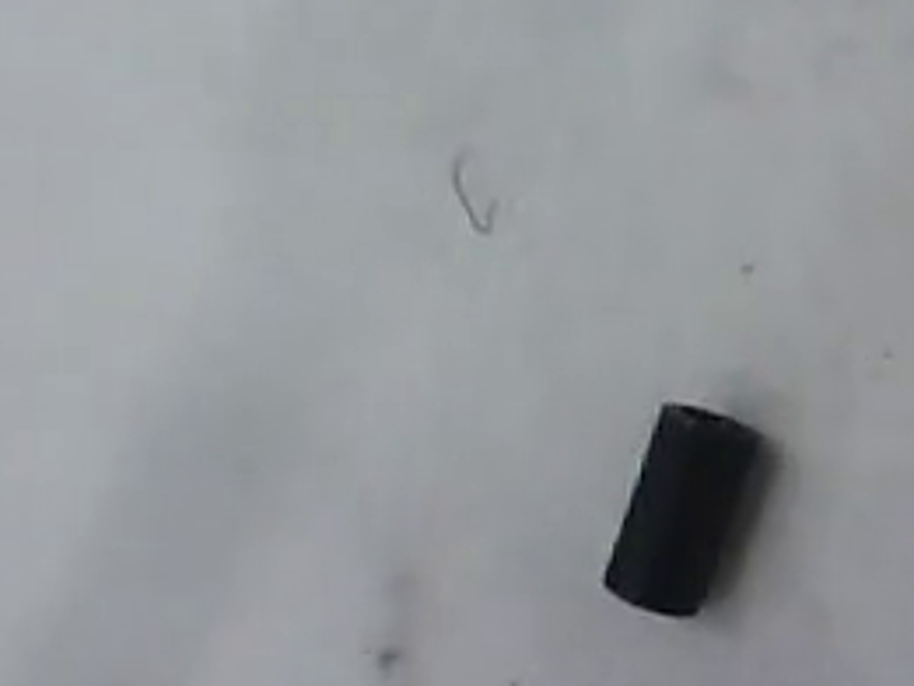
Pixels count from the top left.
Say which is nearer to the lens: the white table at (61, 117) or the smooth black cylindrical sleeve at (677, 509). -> smooth black cylindrical sleeve
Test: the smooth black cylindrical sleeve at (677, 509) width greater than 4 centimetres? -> no
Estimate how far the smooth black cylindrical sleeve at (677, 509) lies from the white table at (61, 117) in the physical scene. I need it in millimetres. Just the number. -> 215
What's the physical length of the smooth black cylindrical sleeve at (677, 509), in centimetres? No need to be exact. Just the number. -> 4
